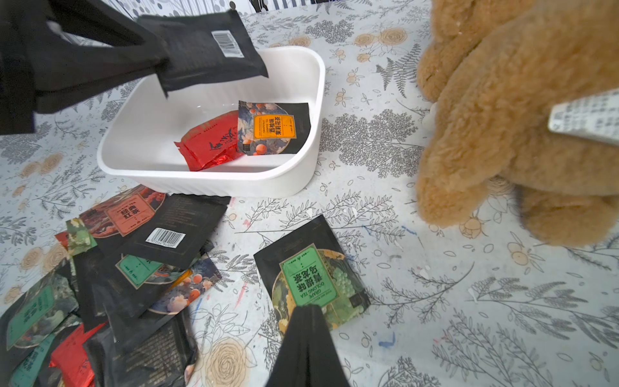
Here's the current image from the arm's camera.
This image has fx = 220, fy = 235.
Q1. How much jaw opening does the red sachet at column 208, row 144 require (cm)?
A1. About 6.7cm

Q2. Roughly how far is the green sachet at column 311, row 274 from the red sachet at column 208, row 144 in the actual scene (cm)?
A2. About 18.1cm

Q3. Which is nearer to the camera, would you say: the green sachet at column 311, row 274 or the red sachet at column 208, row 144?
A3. The green sachet

